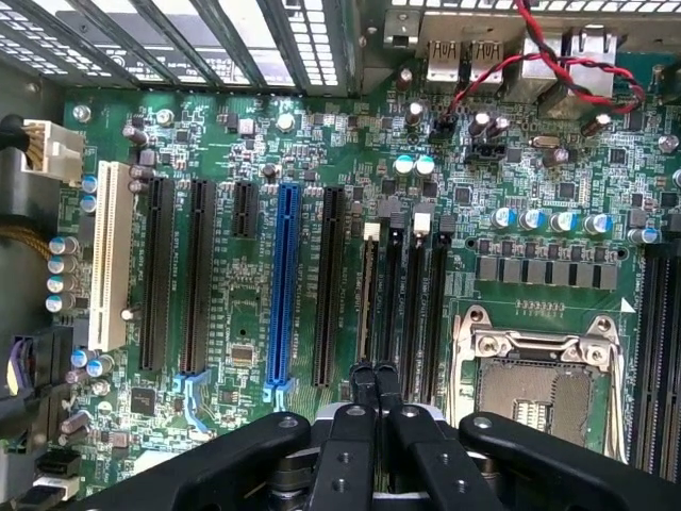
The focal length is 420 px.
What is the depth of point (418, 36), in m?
0.169
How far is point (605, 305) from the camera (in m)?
0.186
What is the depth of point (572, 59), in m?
0.157
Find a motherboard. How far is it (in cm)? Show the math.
Location: (272, 242)
Edge pixels: (68, 287), (665, 258)
Span in the image = sqrt((665 - 68)**2 + (287 - 258)**2) = 598 px
True span ~ 27.6 cm
Depth = focal length * true span / span in the image = 420 * 27.6 / 598 = 19.4 cm
